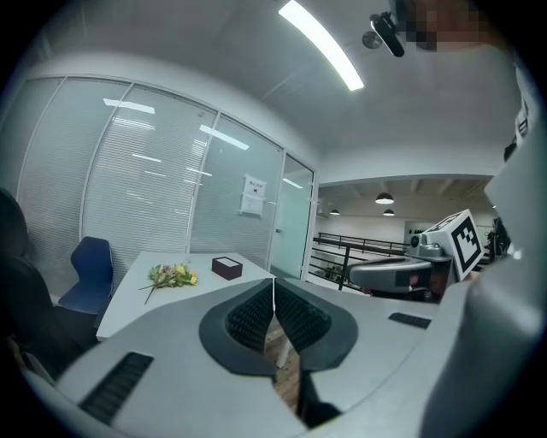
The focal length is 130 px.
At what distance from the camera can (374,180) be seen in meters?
1.85

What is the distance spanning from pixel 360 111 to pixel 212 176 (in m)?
2.65

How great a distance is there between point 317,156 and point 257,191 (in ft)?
5.85

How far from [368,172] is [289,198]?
57.94 inches

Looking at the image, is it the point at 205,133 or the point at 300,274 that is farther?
the point at 300,274

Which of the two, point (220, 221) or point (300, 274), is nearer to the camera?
point (220, 221)

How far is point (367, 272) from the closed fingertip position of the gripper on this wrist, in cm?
9.8

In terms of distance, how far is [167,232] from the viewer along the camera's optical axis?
1018mm

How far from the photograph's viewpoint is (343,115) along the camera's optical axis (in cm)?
186.9

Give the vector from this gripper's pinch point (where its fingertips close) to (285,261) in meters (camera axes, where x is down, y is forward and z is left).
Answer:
(0.717, 2.062, -0.212)

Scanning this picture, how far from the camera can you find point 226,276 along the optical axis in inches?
31.36

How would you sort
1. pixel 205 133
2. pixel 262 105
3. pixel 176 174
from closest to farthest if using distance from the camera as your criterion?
1. pixel 176 174
2. pixel 205 133
3. pixel 262 105

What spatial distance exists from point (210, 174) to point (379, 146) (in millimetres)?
2722

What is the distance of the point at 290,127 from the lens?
1979mm

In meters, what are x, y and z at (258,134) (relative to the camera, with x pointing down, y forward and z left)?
(-1.144, 1.604, 0.191)

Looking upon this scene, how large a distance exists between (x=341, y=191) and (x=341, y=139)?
8.807 feet

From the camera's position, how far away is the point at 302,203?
2379 millimetres

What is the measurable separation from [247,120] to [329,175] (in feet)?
6.04

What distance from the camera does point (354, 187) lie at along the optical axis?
14.244 feet

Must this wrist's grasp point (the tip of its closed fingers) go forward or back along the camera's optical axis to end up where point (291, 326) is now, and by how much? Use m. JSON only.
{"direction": "back", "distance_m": 0.035}

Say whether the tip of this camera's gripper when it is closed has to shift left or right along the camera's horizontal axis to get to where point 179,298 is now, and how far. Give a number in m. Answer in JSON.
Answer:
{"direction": "left", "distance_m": 0.452}

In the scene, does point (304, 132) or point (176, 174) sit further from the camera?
point (304, 132)

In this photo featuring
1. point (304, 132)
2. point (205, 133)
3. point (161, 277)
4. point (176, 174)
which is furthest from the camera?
point (304, 132)

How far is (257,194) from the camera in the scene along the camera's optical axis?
165.3 cm

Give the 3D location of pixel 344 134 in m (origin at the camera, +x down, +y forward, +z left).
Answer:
(-1.780, 2.288, -1.561)

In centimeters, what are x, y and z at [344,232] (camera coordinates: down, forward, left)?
(70.7, 556.3, -339.8)

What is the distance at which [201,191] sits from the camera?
3.989 feet
